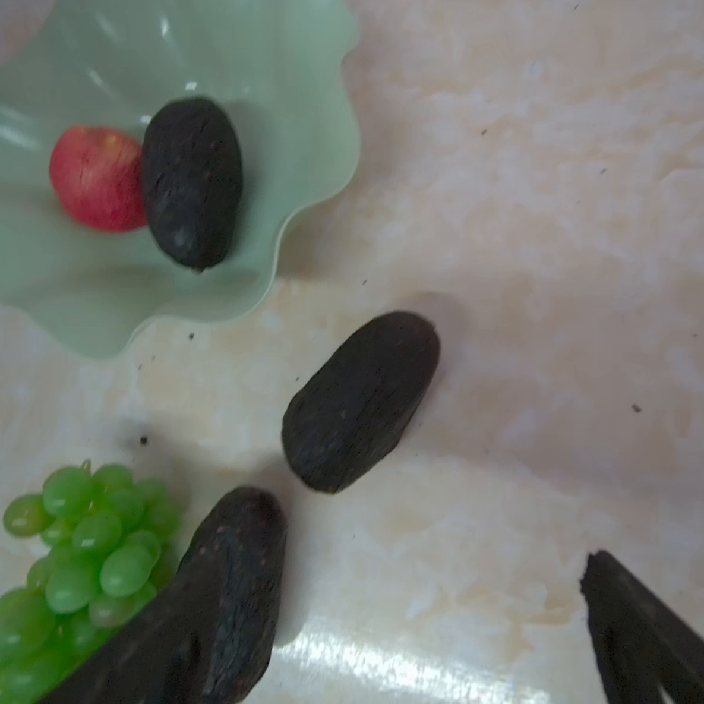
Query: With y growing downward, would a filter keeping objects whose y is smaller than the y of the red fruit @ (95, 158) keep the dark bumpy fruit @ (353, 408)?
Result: no
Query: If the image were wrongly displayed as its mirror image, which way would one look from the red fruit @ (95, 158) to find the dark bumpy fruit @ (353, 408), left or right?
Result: left
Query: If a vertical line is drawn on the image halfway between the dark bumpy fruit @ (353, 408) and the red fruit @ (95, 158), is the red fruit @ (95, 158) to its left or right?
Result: left
